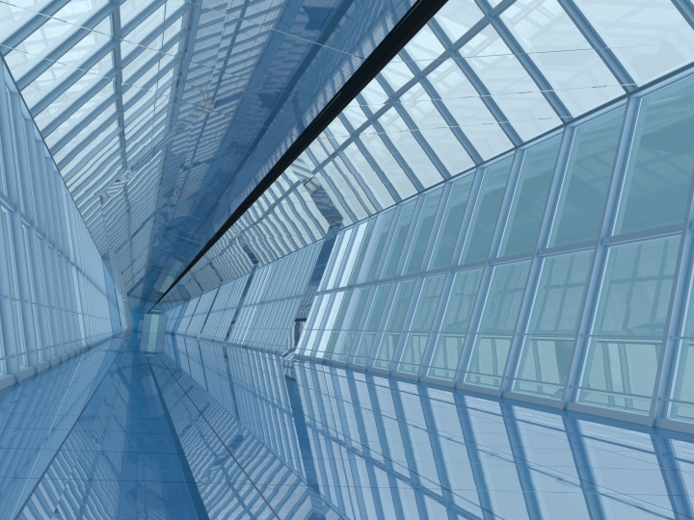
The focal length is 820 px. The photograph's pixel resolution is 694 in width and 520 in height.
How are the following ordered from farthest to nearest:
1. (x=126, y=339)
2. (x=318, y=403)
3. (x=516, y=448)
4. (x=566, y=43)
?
(x=126, y=339) → (x=318, y=403) → (x=566, y=43) → (x=516, y=448)

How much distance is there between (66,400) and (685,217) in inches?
283

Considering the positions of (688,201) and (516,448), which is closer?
(516,448)

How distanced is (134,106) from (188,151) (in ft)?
7.92

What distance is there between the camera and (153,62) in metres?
10.5

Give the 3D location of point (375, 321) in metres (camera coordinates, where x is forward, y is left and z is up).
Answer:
(38.02, -1.25, -2.52)

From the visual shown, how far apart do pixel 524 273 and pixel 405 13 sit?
29332 millimetres

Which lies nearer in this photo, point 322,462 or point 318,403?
point 322,462

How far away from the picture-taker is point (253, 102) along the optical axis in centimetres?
1117

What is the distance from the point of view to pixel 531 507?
171 inches

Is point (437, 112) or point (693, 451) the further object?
point (437, 112)

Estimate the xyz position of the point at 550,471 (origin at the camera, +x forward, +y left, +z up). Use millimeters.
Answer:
(5625, -1268, -1261)

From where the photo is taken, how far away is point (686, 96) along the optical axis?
1756 inches

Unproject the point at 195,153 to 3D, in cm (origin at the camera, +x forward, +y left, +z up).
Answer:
(1535, 286, 198)

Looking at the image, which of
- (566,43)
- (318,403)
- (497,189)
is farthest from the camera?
(497,189)

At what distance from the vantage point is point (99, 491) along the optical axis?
3.99 metres

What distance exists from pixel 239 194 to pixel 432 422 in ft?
35.3

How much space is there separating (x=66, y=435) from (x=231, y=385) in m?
6.37

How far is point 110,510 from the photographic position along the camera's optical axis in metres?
3.61

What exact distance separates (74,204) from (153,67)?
14.5 m

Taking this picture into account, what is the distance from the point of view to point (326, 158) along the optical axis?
1439 cm

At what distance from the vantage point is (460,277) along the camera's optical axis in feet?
116

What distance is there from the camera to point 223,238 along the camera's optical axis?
2753 centimetres
